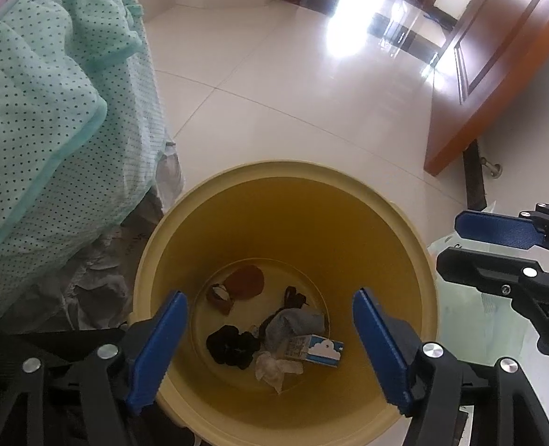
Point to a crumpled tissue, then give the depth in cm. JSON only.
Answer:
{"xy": [277, 369], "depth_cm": 41.7}

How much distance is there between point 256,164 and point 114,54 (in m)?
0.173

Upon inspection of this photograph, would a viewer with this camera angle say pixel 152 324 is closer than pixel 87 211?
Yes

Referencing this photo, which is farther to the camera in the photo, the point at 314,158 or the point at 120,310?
the point at 314,158

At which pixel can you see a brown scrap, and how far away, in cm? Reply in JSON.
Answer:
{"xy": [248, 280], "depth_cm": 49.2}

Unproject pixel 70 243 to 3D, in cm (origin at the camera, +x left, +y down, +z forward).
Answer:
(15.8, 1.6, 18.3)

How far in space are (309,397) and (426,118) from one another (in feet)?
3.025

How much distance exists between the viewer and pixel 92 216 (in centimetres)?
18.9

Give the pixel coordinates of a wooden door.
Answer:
[518,48]

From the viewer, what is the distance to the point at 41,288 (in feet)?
0.639

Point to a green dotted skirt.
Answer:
(3,132)

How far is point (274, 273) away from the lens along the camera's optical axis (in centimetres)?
51.0

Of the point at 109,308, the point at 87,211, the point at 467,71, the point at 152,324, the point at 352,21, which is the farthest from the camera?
the point at 352,21

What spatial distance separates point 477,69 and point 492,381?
2.834 ft

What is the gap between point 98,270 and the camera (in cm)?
27.9

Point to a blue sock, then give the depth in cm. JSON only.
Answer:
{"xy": [293, 322], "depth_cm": 44.4}

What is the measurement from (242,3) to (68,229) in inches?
46.62

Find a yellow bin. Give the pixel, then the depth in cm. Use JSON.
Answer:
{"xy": [391, 235], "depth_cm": 30.3}

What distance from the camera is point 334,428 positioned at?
0.225 m

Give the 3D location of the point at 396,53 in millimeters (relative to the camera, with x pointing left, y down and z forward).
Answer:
(-548, -757, 1043)

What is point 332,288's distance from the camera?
0.455 meters

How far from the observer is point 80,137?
118 millimetres

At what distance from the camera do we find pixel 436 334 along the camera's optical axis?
243 mm
